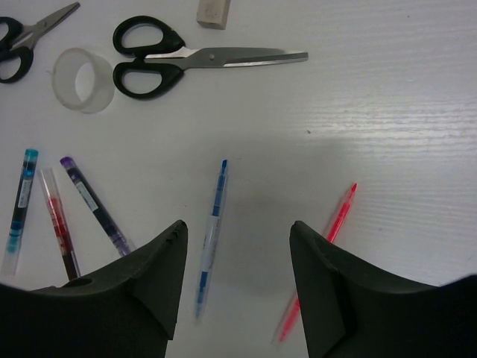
Query: If the tape roll were nudged away from the picture's centre line, which way would it travel, right or left?
Result: Left.
Query: Would the claim 'the beige eraser sits to the left of the tape roll from the camera's view' be accurate?
Result: No.
